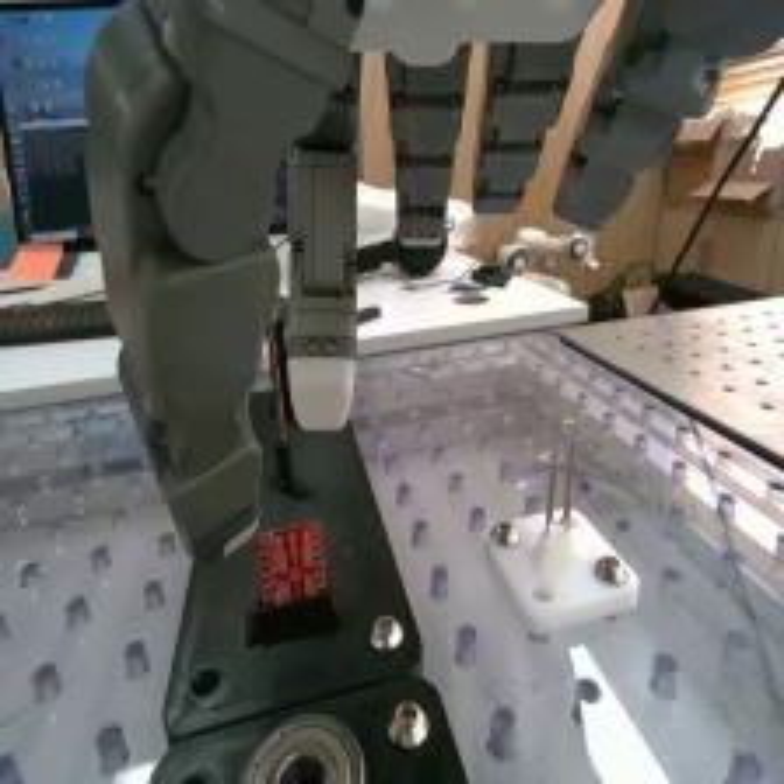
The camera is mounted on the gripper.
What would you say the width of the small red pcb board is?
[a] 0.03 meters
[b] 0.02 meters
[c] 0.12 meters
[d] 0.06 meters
[b] 0.02 meters
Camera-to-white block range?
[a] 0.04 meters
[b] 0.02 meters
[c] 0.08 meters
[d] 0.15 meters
[d] 0.15 meters
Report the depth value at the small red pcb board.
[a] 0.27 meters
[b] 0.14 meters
[b] 0.14 meters
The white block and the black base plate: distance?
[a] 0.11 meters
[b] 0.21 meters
[a] 0.11 meters
